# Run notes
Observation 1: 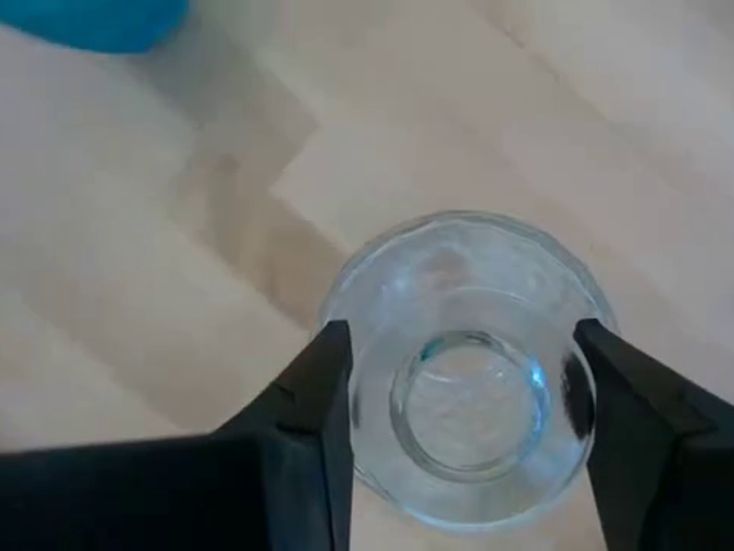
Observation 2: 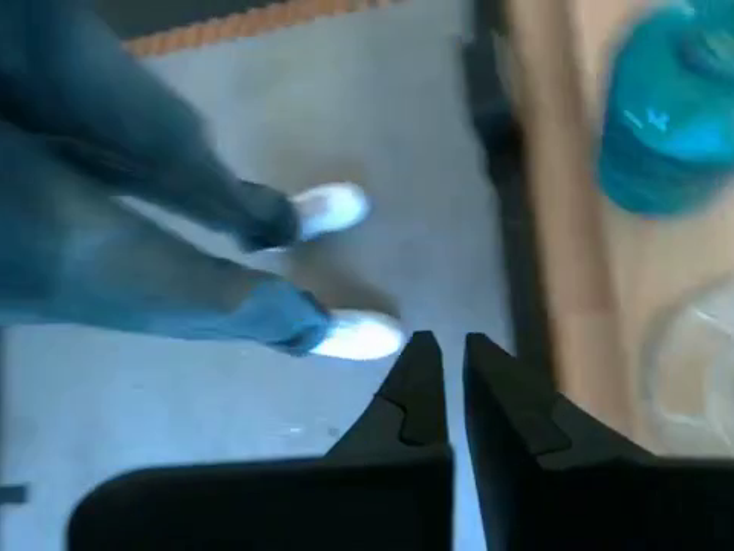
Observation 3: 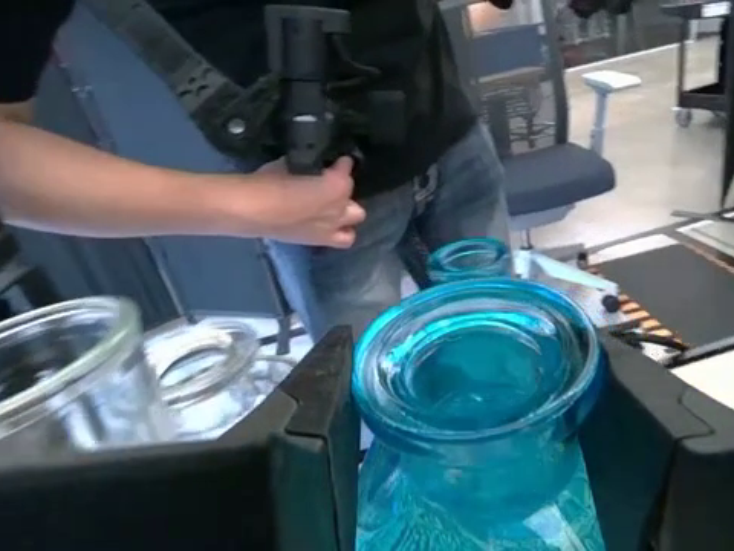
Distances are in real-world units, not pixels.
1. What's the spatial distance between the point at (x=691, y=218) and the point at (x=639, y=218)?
Approximately 22 cm.
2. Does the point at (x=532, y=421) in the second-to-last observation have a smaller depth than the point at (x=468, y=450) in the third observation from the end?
Yes.
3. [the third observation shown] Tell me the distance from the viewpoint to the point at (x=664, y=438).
Approximately 6 cm.
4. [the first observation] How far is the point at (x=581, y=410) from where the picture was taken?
Approximately 9 cm.
